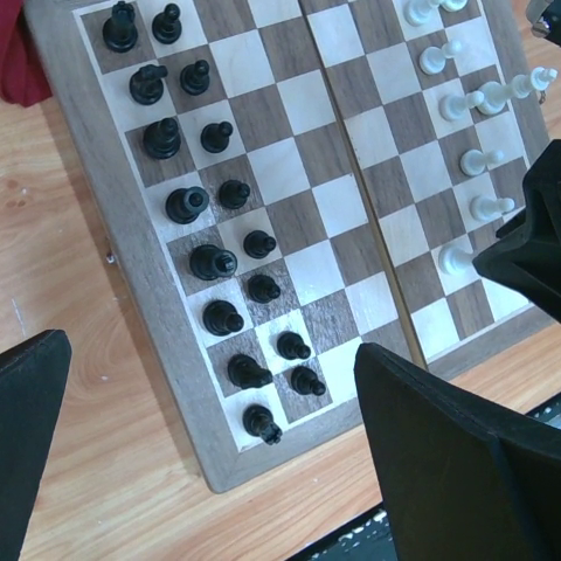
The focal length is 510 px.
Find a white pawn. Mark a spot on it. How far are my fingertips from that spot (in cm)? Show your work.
Where the fingertips would meet: at (209, 348), depth ~ 14.9 cm
White pawn: at (477, 160), depth ~ 30.9 cm
Forward = object depth - fingertip depth = 30.9 - 14.9 = 16.0 cm
Right of the fingertips ~ 16.4 cm
Down from the fingertips ~ -9.5 cm
Distance = sqrt(forward**2 + right**2 + down**2) = sqrt(16.0**2 + 16.4**2 + (-9.5)**2) = 24.8 cm
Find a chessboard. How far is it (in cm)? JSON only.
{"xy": [263, 309], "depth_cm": 28.5}
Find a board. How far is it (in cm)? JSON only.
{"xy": [291, 154], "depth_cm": 28.4}
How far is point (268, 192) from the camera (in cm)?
28.2
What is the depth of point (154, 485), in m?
0.301
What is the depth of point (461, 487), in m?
0.085
